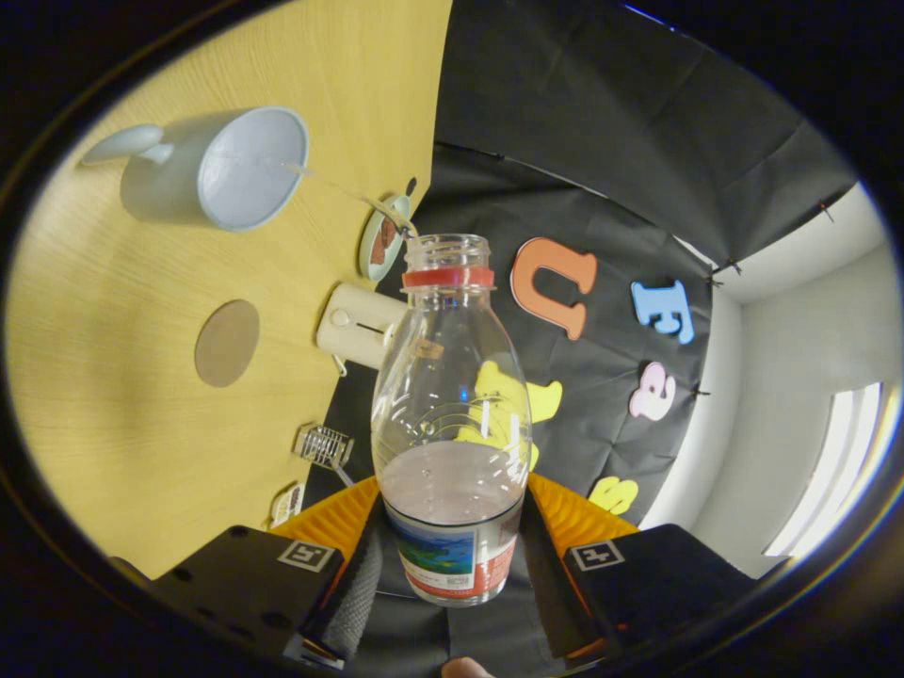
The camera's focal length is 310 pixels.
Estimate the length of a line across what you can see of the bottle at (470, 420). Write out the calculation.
Physical size ≈ 5.6 cm
Opposite edges: (371, 420), (530, 420)
Size in the image = 530 - 371 = 159 px
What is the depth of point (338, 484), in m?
0.764
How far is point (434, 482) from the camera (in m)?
0.094
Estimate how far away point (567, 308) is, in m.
0.957
